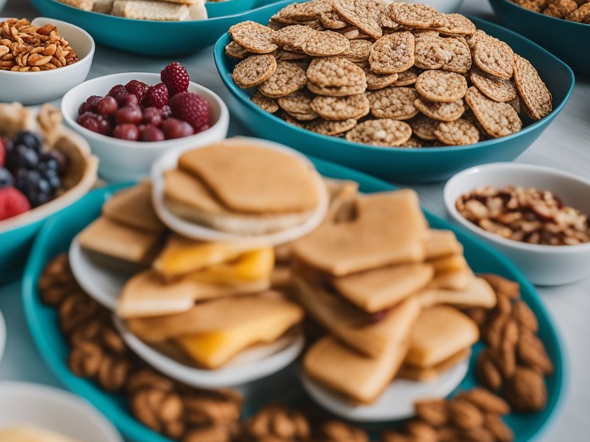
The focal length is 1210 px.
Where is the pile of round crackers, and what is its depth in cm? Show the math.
Pixel: (386, 74)
Endpoints: (226, 49), (552, 98)
Apparent size = sqrt((552 - 226)^2 + (98 - 49)^2) = 330 px
True size ≈ 24.8 cm
Depth = focal length * true size / apparent size = 1210 * 24.8 / 330 = 90.9 cm
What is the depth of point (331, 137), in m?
0.85
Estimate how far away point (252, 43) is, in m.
0.95
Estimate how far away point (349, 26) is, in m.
0.95
